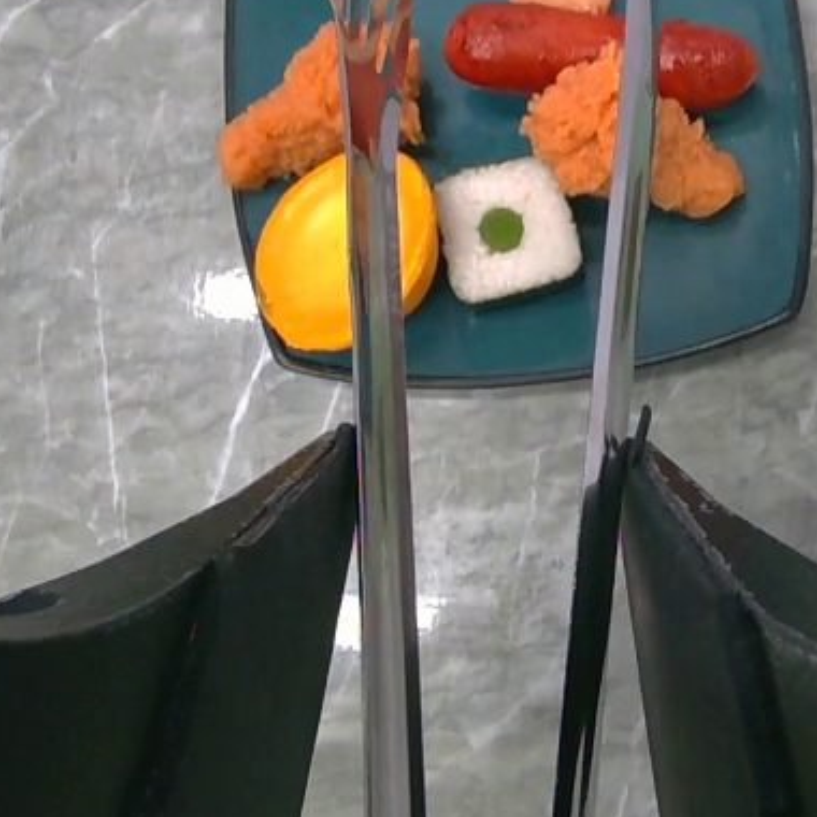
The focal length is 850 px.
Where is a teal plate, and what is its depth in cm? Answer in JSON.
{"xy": [723, 282], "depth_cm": 26.4}
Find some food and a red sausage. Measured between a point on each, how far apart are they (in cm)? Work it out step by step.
Food: at (508, 228), depth ≈ 25.5 cm
Red sausage: at (504, 46), depth ≈ 24.9 cm
Gap in the image plane ≈ 5.3 cm
Depth gap = 25.5 - 24.9 = 0.6 cm
Straight-line distance = sqrt(gap in the image plane^2 + depth gap^2) = sqrt(5.3^2 + 0.6^2) = 5.3 cm
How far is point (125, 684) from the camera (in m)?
0.06
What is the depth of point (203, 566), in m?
0.09
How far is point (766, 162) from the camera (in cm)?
26.7
